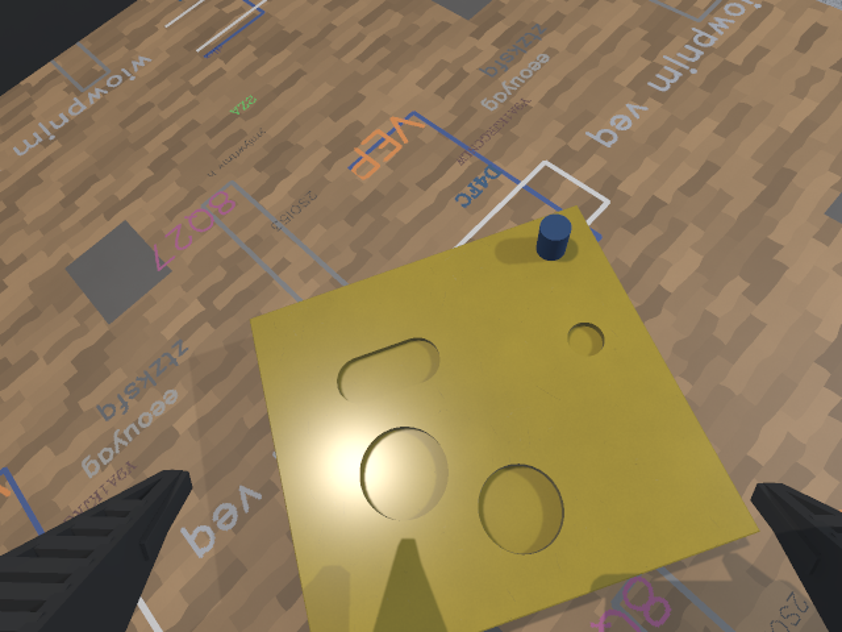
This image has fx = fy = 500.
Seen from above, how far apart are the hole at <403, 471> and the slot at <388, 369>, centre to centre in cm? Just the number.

4

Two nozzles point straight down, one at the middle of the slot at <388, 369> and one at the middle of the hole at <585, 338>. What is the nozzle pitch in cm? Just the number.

8

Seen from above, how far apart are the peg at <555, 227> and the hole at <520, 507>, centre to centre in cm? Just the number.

11

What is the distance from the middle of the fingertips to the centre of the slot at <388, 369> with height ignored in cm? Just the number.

7

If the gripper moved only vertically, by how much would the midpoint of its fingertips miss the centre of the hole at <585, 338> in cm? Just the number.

8

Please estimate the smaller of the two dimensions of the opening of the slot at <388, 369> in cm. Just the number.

2

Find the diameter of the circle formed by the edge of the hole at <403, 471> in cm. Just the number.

4

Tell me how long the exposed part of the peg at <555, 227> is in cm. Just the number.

2

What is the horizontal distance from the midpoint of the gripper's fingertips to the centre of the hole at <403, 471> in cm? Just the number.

3

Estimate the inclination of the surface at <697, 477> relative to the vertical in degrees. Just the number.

90

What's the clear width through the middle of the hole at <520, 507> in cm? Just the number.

3

